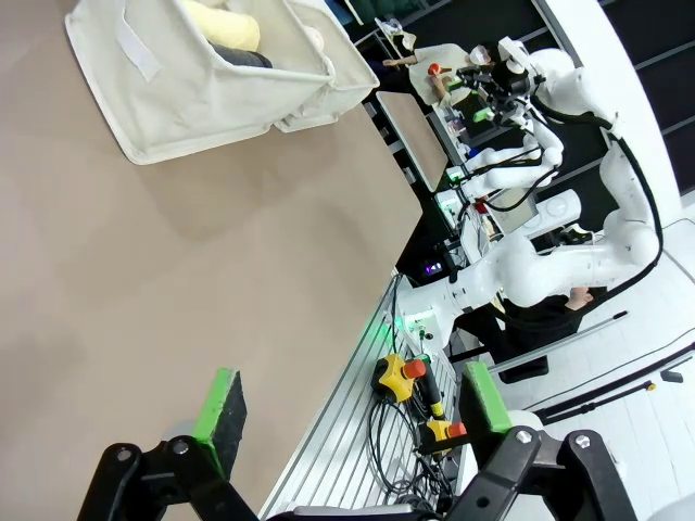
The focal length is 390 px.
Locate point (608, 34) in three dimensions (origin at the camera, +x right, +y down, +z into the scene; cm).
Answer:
(273.9, -243.0, 293.2)

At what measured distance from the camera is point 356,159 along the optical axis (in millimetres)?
838

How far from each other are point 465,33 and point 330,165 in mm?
3997

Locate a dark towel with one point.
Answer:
[242, 56]

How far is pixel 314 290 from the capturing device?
49.9 centimetres

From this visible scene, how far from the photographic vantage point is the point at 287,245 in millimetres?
490

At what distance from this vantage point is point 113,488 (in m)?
0.073

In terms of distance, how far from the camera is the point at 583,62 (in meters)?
3.158

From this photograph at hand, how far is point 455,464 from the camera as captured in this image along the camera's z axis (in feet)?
3.128

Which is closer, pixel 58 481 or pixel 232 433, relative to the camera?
pixel 232 433

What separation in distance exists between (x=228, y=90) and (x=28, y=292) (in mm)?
231

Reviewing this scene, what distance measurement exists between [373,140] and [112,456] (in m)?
1.012

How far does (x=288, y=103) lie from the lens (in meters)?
0.454

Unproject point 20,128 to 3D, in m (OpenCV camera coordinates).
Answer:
(-0.265, -0.112, 0.226)

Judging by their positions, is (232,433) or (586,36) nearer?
(232,433)

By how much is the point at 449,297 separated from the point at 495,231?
2.248 metres

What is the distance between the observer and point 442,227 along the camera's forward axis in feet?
6.361

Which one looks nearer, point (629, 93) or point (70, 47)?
point (70, 47)
